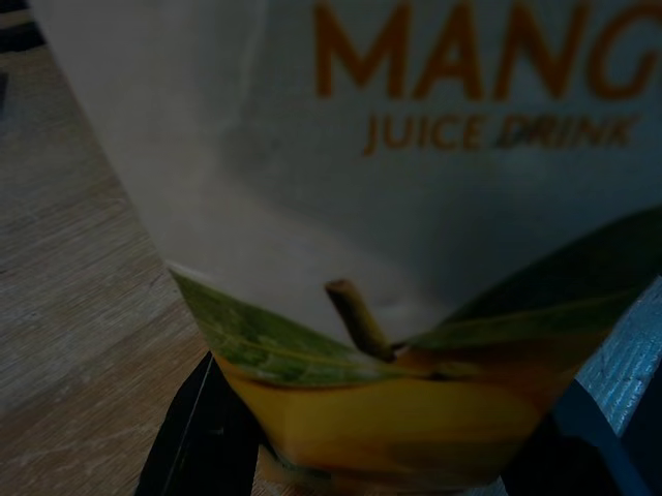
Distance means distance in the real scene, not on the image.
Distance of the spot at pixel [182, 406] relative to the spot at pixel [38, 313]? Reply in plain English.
Roughly 5.2 inches.
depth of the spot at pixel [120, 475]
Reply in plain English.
Somewhere near 4.8 inches.
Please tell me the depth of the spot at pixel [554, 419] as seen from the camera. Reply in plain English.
The depth is 2.7 inches.
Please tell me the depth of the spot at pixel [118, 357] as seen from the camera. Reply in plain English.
I'd estimate 6.0 inches.
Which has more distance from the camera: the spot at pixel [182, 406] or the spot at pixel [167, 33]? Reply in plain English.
My answer is the spot at pixel [182, 406].
